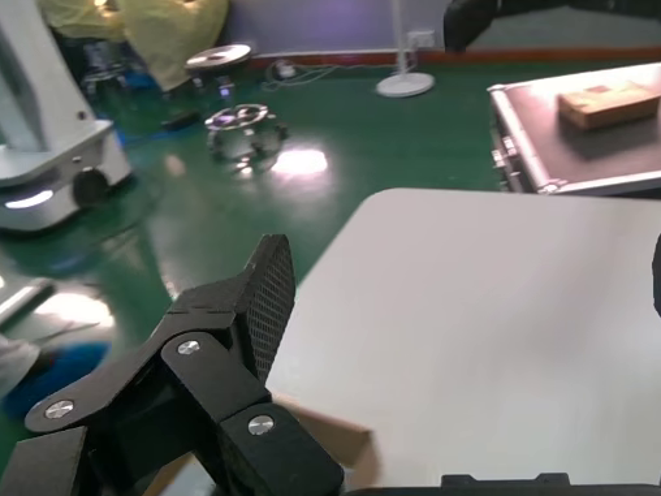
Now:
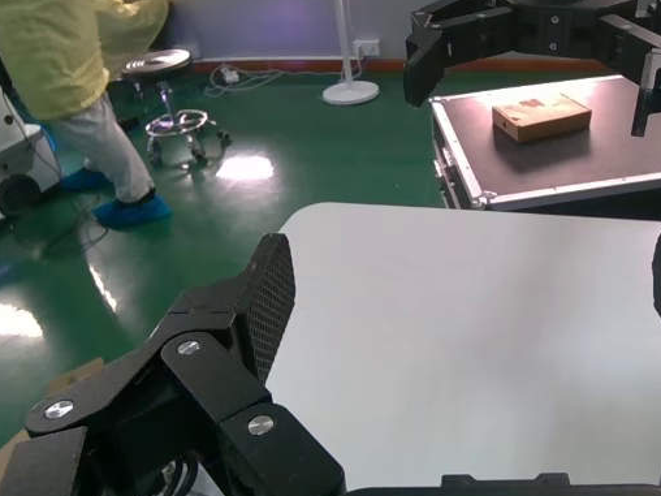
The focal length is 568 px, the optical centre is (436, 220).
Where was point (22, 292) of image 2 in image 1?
[94, 281]
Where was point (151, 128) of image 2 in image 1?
[212, 122]
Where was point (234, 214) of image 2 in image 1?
[293, 205]
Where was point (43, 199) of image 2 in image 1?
[113, 192]
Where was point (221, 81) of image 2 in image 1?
[277, 76]
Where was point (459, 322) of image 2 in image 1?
[545, 310]
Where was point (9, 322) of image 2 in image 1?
[81, 309]
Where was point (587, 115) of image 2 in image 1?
[657, 100]
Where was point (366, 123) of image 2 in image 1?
[421, 114]
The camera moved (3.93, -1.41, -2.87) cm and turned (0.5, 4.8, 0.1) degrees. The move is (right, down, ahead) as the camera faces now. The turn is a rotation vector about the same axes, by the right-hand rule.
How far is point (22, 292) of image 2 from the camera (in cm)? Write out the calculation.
Same point in image 1: (94, 281)
Lens distortion: small
Corrected for the turn = (94, 281) rotated by (-0.5, -4.8, -0.1) degrees = (25, 290)
Parallax in x = 25 - 22 = 3 px, too small to triangulate
Estimated depth ≈ 187.5 cm
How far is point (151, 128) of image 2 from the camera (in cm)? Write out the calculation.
Same point in image 1: (212, 122)
Lens distortion: small
Corrected for the turn = (212, 122) rotated by (-0.5, -4.8, -0.1) degrees = (155, 124)
Parallax in x = 155 - 151 = 4 px, too small to triangulate
Estimated depth ≈ 269.5 cm
